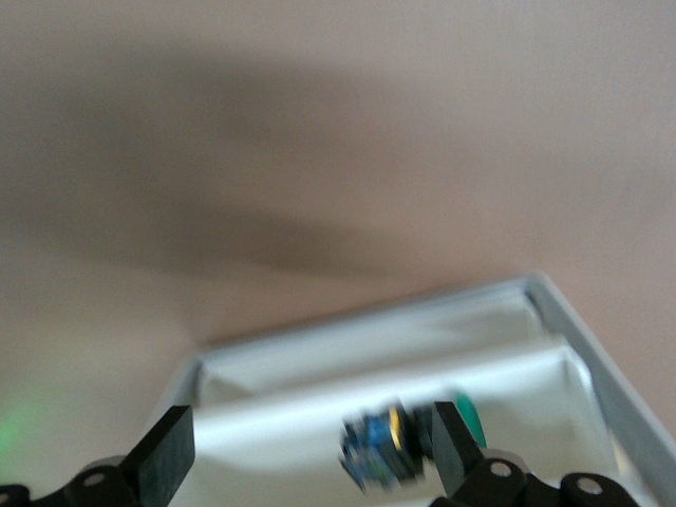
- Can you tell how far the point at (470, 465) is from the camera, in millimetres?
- 110 mm.
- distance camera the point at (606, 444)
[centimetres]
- 19.0 cm.
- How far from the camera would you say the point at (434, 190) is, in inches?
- 10.4 in.
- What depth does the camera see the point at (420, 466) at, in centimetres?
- 22.6 cm.
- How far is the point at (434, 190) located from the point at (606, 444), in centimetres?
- 16.4 cm.
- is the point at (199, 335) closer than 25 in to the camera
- Yes.
